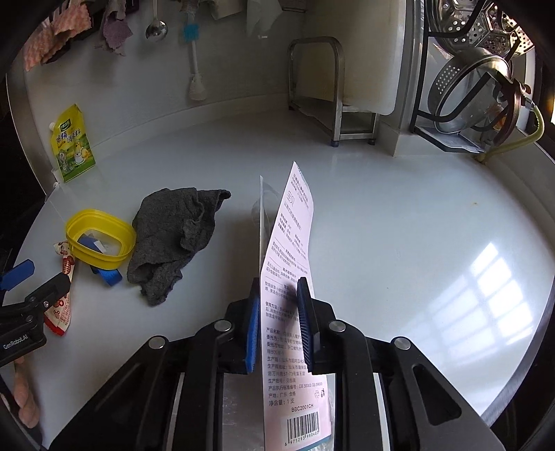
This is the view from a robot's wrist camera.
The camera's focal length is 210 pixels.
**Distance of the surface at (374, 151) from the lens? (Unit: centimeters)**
28.5cm

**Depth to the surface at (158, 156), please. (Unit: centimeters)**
31.0cm

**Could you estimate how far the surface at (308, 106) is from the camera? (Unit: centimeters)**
35.6cm

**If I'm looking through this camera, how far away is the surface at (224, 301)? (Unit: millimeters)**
143mm

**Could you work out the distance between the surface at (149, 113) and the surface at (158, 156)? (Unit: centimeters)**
15.8cm

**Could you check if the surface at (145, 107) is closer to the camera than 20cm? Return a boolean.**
False

